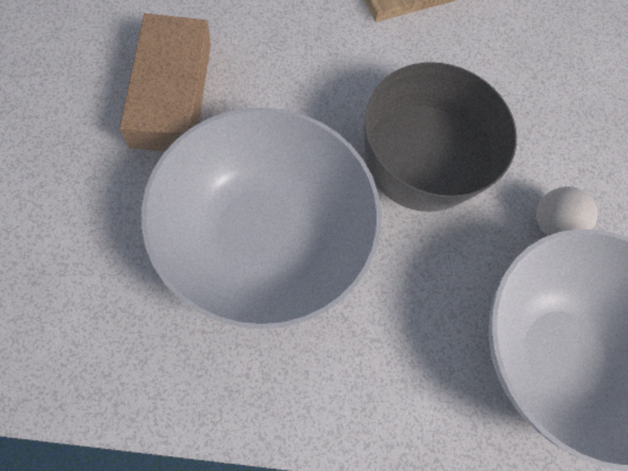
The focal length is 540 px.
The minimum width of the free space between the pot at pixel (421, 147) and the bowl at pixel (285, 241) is 8 millimetres.
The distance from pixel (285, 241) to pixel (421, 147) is 130 millimetres.
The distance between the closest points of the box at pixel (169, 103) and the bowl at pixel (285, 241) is 11 millimetres.
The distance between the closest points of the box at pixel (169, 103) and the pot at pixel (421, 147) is 121 millimetres.
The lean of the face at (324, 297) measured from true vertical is 31 deg.
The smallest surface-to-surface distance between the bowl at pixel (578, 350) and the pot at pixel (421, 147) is 47 millimetres.
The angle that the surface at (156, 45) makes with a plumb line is 90 deg.
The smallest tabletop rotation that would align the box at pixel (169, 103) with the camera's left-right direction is 87 deg.
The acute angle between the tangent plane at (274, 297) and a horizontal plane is 41 deg.
